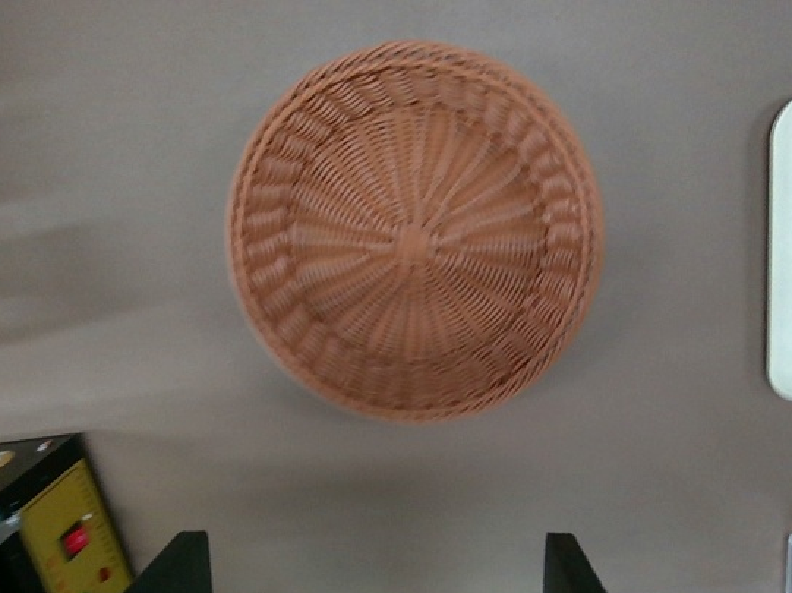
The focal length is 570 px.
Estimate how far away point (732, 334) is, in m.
0.514
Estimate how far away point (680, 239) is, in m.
0.488
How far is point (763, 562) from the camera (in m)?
0.596
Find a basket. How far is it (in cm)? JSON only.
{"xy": [415, 211], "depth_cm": 47.7}
